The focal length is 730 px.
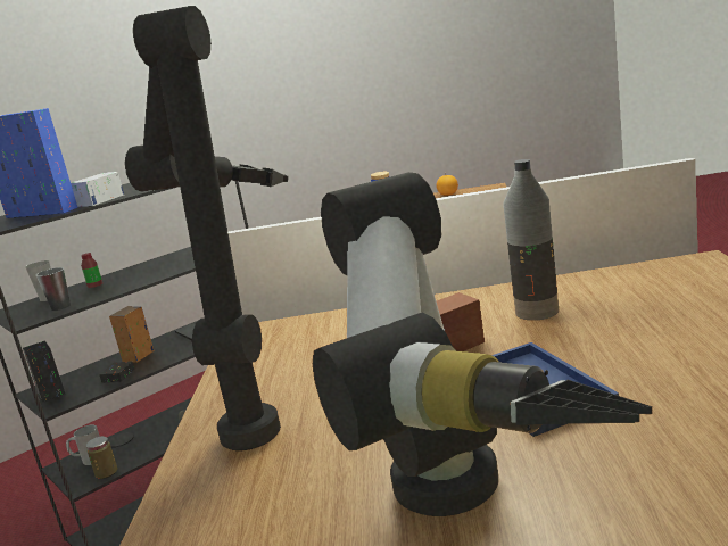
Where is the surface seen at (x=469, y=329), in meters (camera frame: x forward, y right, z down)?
(1.356, 0.195, 0.105)

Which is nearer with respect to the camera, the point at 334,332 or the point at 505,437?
the point at 505,437

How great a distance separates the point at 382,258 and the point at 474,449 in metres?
0.324

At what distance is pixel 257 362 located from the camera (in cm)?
147.8

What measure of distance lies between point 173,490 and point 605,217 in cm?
118.4

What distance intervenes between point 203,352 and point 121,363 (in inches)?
53.99

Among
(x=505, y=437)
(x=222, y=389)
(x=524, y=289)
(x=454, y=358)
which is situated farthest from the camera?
(x=524, y=289)

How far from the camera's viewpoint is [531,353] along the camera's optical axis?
129.6cm

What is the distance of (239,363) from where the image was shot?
113.3 centimetres

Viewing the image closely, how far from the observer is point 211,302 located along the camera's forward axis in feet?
3.635

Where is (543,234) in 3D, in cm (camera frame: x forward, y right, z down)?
(138.7, 34.2, -7.3)

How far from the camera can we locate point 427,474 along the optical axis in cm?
93.4

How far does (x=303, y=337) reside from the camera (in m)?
1.563

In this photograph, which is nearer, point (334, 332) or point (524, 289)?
point (524, 289)

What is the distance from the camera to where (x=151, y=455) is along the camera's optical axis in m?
2.394

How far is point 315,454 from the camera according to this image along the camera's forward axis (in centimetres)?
110.8

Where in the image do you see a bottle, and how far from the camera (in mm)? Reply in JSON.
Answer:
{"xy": [530, 246], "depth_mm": 1390}

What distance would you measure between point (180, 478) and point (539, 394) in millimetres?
682
